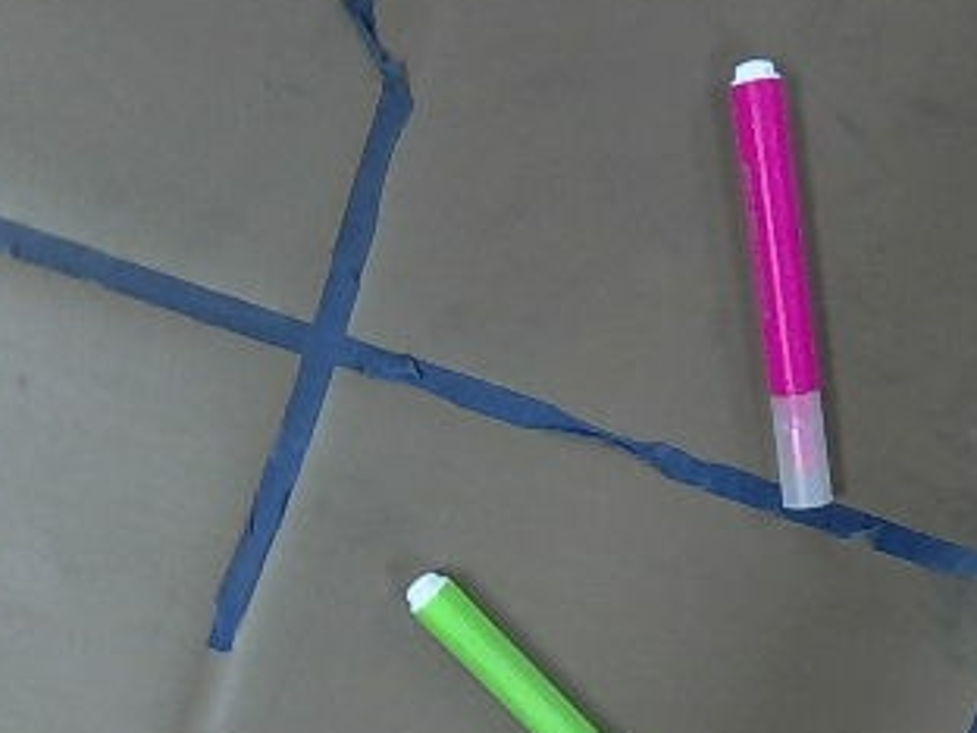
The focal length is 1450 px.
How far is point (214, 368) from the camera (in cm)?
43.9
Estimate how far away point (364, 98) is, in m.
0.429
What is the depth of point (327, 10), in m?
0.425
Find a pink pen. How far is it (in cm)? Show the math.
Location: (756, 89)
Opposite edges: (754, 60), (811, 504)
Apparent size = √((811 - 754)² + (504 - 60)²) = 448 px
True size ≈ 13.3 cm
Depth = focal length × true size / apparent size = 1450 × 13.3 / 448 = 43.0 cm
